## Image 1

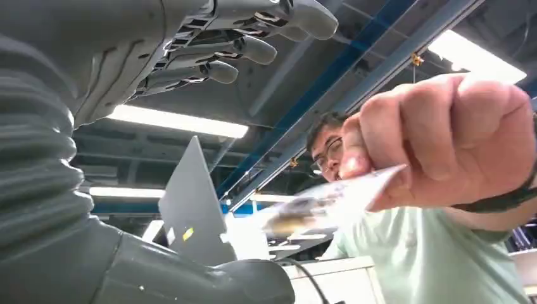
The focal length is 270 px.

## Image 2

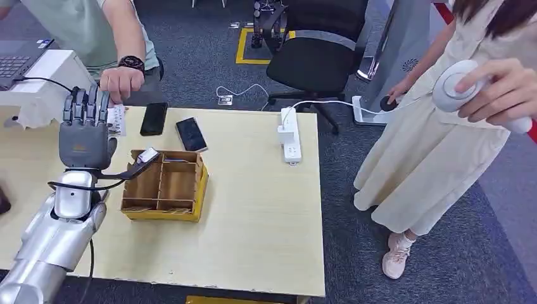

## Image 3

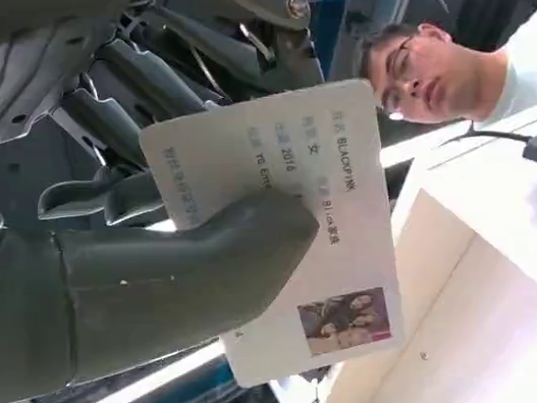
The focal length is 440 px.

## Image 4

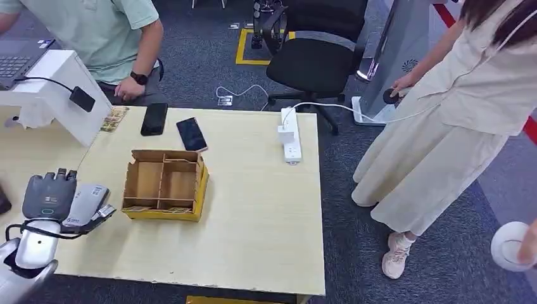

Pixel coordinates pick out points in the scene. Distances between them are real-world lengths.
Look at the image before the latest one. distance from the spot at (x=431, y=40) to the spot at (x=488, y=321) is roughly 47.1 cm
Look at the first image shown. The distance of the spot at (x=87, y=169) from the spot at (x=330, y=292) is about 358.9 cm.
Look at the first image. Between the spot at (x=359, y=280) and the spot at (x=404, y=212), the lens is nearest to the spot at (x=359, y=280).
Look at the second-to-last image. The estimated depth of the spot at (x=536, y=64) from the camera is 66.3 cm.
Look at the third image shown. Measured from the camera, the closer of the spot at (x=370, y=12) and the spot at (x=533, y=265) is the spot at (x=533, y=265).
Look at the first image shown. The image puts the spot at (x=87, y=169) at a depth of 315.9 cm.
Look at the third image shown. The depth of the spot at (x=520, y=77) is 68.5 cm.
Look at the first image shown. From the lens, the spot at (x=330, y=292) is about 37.1 cm away.
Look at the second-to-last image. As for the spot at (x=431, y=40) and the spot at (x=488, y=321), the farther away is the spot at (x=431, y=40).
